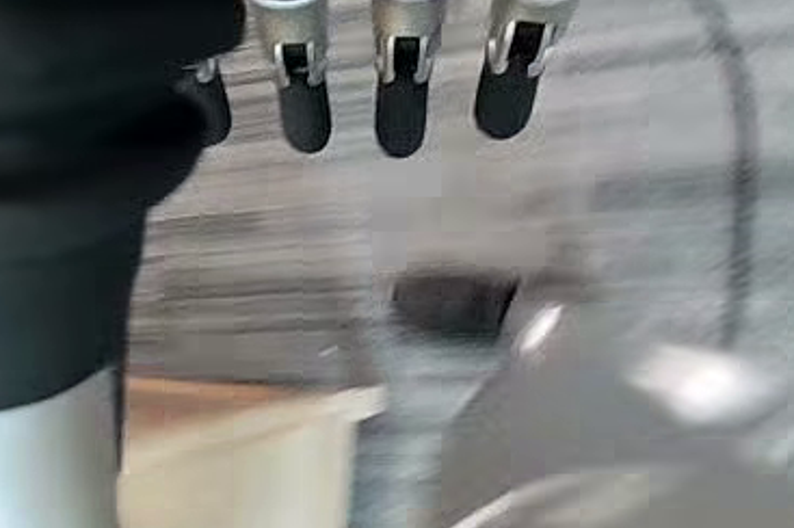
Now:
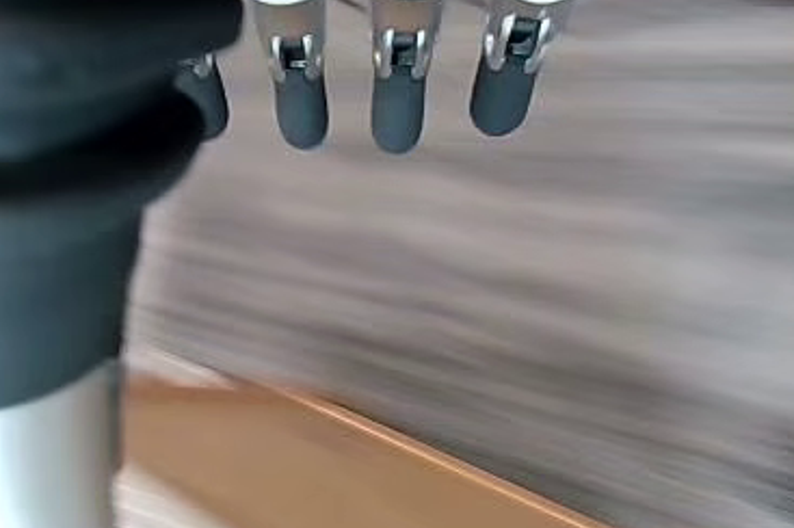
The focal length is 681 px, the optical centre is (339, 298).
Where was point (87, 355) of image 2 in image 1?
on the gripper
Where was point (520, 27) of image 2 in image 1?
on the gripper
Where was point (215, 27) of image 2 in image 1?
on the gripper
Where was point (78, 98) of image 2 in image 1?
on the gripper
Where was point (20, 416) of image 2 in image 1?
on the gripper
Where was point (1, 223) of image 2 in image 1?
on the gripper
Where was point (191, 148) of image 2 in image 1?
on the gripper
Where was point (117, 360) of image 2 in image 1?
on the gripper
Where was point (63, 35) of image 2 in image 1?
on the gripper
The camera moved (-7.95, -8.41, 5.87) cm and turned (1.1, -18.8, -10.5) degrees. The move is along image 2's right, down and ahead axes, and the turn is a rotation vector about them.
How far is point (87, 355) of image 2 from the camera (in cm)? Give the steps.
Same point in image 1: it moves with the camera, so can't triangulate
Estimated depth ≈ 6.5 cm
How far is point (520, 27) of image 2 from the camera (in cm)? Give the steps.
Same point in image 1: it moves with the camera, so can't triangulate
Estimated depth ≈ 14.6 cm
